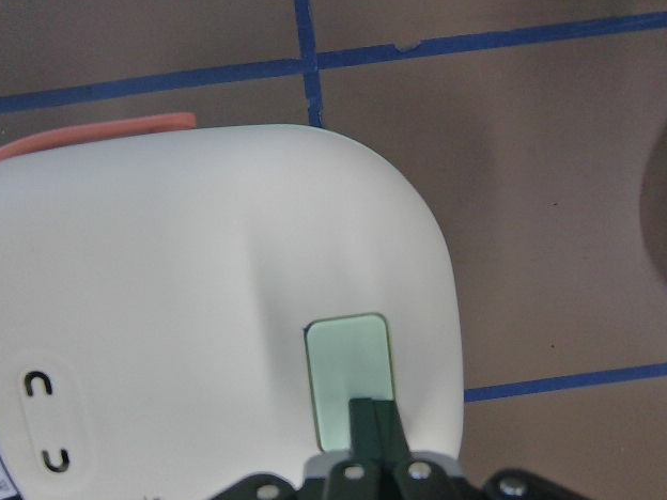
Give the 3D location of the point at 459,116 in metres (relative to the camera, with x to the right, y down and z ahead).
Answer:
(0.081, -0.086, 0.318)

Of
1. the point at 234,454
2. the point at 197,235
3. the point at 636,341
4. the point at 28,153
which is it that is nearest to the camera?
the point at 234,454

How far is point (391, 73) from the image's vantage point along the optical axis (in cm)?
31.2

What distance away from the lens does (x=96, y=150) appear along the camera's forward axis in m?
0.15

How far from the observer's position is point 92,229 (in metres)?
0.15

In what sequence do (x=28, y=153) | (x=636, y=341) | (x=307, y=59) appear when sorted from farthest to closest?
1. (x=636, y=341)
2. (x=307, y=59)
3. (x=28, y=153)

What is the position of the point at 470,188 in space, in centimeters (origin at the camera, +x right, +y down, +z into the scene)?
(9.1, -4.1, 32.6)

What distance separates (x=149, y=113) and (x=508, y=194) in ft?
0.78

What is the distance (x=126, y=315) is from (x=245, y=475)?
6.1cm

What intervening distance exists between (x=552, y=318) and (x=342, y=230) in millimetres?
252

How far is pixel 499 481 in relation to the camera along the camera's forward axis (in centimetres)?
11.6

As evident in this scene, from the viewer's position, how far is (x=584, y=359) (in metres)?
0.35

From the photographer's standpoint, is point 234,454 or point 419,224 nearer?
point 234,454

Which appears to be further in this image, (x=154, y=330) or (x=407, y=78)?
(x=407, y=78)

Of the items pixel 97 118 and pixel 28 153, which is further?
pixel 97 118

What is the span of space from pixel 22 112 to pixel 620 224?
39.8 centimetres

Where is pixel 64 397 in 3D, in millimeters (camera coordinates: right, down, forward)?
(-83, 46, 152)

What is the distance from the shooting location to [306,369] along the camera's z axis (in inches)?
5.94

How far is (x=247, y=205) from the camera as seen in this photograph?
0.15 m

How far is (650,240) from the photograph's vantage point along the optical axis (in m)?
0.34

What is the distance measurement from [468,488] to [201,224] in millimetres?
99

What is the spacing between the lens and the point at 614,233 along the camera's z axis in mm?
334

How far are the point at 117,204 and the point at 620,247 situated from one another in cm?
32.2
